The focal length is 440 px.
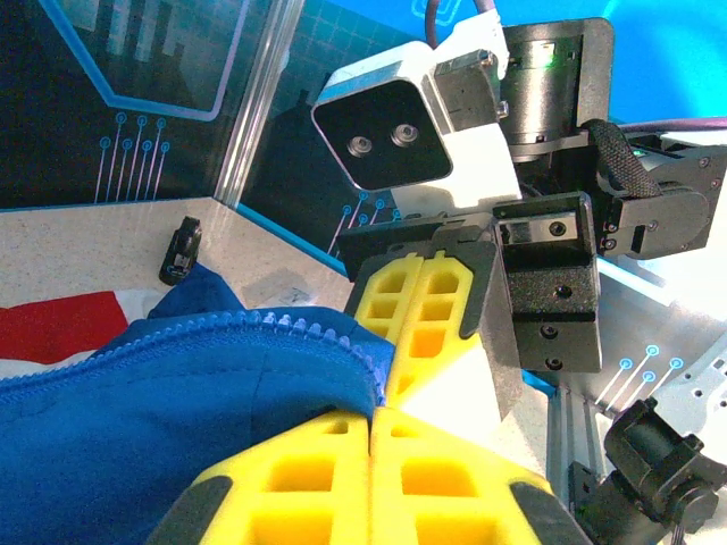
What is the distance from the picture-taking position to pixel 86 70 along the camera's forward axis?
570 mm

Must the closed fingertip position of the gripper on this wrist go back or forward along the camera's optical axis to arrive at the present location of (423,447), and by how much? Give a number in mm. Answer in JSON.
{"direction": "back", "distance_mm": 20}

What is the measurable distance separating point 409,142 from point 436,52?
0.100ft

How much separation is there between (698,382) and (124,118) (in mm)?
769

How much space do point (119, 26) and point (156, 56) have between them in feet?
0.222

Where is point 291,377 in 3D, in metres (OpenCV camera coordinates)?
(-0.014, 0.021, 0.089)

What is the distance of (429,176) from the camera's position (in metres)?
0.161

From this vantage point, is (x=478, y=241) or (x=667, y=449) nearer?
(x=478, y=241)

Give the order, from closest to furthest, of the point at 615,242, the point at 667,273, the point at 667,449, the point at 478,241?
1. the point at 478,241
2. the point at 615,242
3. the point at 667,449
4. the point at 667,273

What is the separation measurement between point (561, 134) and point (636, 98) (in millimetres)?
516

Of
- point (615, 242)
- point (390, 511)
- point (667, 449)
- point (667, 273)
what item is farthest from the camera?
point (667, 273)

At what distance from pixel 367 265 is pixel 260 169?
0.770 m

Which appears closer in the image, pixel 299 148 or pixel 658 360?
pixel 658 360

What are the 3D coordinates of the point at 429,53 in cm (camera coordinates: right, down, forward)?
(2.2, -7.1, 14.3)

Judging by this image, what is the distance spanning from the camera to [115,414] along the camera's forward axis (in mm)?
90

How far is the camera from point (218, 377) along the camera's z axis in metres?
0.090

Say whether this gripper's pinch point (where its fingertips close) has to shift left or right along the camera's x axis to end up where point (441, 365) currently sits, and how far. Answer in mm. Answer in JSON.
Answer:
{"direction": "right", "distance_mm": 20}

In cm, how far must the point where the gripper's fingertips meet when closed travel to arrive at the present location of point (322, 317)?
4.2

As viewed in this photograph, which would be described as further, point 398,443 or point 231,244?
point 231,244

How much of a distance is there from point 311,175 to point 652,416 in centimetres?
65.8

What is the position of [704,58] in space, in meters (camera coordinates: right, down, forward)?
(0.448, -0.280, 0.575)

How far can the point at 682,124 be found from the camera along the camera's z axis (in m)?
0.279

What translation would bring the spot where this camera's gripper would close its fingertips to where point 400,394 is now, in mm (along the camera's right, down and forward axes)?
(9, -1, 28)

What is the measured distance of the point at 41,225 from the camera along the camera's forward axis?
539mm

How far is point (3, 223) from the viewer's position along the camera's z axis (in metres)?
0.513

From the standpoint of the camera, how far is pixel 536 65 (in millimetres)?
200

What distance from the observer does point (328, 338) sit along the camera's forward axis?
0.301 ft
